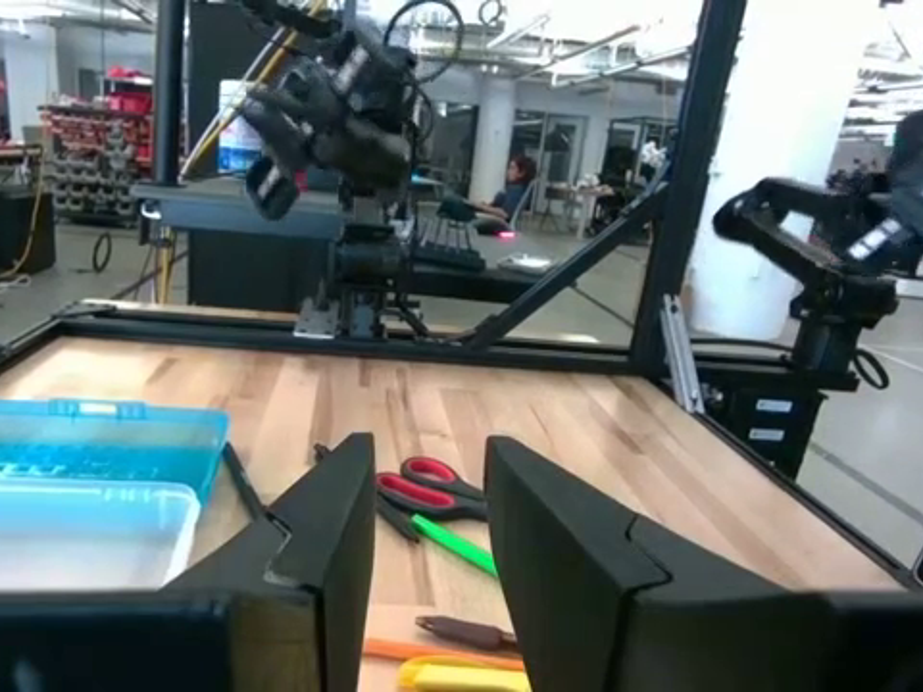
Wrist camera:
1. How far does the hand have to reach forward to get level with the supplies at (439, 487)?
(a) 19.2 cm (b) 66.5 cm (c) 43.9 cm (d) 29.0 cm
(d)
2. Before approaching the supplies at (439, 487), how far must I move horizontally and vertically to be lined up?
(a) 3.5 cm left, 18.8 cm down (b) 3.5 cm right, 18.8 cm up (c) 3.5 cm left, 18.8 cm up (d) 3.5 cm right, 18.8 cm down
(d)
